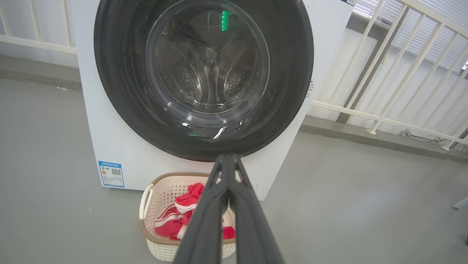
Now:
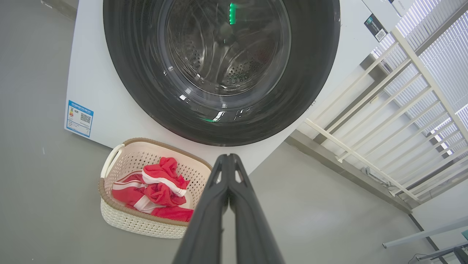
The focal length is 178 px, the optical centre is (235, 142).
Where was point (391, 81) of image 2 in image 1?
[395, 34]
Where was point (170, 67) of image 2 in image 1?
[169, 103]
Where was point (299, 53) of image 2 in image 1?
[278, 48]
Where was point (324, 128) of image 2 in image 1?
[343, 105]
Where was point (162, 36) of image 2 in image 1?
[154, 80]
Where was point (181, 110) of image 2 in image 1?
[190, 138]
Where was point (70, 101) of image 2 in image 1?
[99, 161]
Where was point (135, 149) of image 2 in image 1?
[164, 185]
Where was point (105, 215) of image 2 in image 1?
[154, 252]
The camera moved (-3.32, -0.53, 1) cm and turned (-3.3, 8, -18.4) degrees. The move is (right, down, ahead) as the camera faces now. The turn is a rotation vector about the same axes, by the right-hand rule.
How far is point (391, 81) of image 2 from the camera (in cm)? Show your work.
Match in image 1: (395, 34)
Lens distortion: too large to triangulate
Estimated depth: about 148.8 cm
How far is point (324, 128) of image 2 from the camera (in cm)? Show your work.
Match in image 1: (343, 105)
Lens distortion: small
Without the rotation = (343, 105) rotated by (3.3, -8, 18.4) degrees = (320, 128)
Parallax in x = 320 - 324 = -4 px, too small to triangulate
Estimated depth: about 184.7 cm
